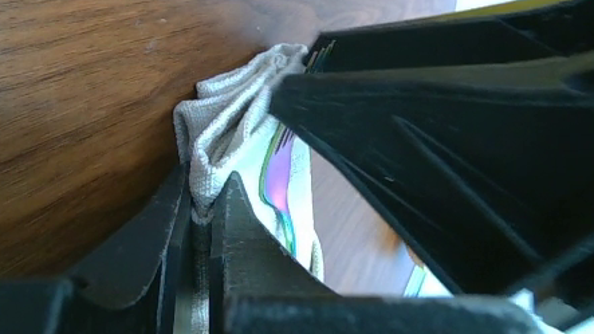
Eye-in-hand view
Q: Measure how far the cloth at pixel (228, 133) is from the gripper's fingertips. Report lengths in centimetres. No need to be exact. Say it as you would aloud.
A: Two centimetres
